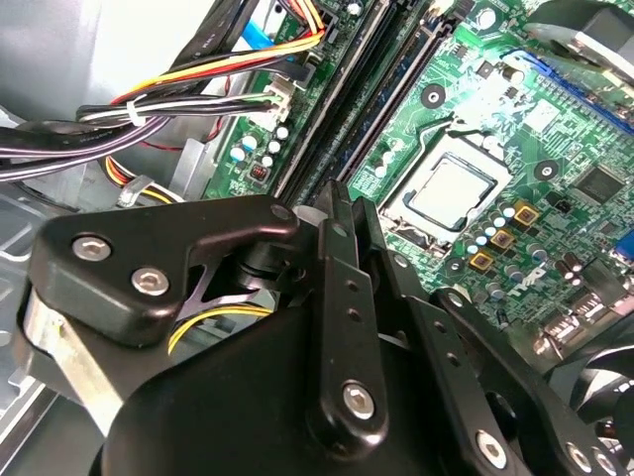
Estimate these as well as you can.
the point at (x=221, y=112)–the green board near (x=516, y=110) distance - 0.143 metres
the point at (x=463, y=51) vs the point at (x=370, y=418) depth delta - 0.118 metres
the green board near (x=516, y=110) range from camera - 0.193 metres
